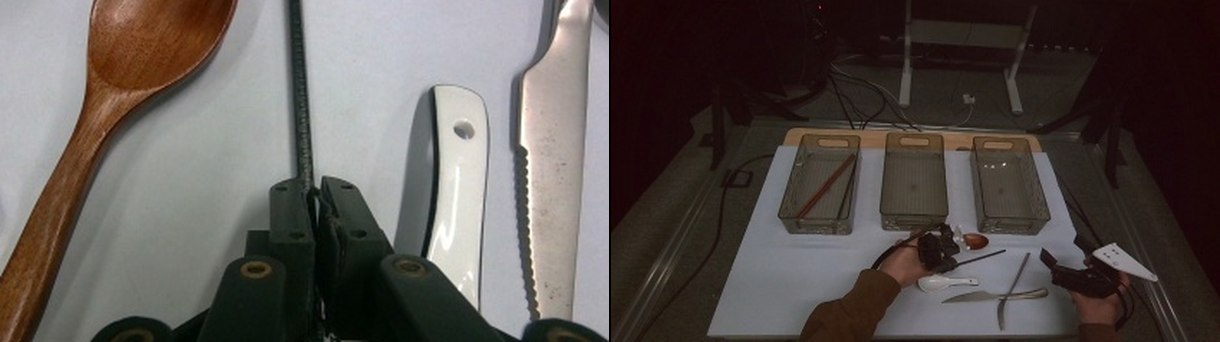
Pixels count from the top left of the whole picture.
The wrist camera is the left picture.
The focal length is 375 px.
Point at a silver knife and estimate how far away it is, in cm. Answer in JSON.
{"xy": [554, 163], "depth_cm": 11.4}
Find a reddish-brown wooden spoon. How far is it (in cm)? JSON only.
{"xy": [95, 120], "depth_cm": 10.4}
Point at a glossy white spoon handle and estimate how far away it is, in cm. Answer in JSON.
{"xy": [454, 179], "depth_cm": 10.2}
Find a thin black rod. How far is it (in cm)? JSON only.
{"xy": [300, 95], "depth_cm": 11.7}
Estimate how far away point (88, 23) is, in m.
0.111
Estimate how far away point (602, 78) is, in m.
0.123
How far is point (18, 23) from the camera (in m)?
0.122
